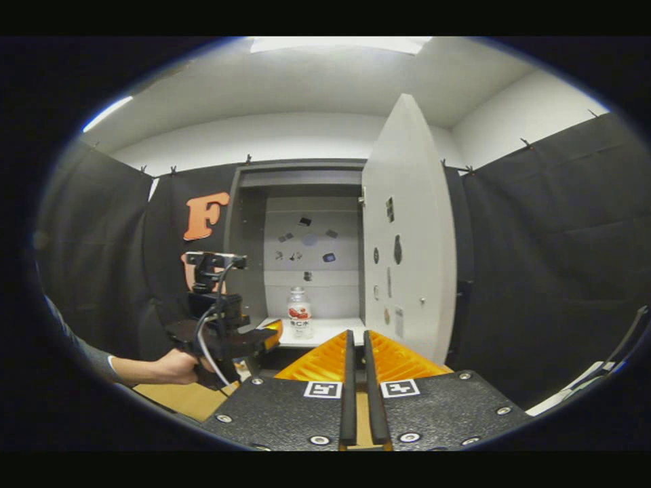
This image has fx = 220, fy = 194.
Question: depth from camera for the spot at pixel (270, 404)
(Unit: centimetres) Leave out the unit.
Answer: 5.2

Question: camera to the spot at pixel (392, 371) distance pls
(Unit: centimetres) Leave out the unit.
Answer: 7.8

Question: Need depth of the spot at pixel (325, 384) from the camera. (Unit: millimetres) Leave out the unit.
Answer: 65

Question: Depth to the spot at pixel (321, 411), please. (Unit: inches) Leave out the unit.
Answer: 2.0

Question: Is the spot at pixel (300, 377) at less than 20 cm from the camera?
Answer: yes

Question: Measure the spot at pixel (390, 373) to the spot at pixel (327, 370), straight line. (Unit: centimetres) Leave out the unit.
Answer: 2.9

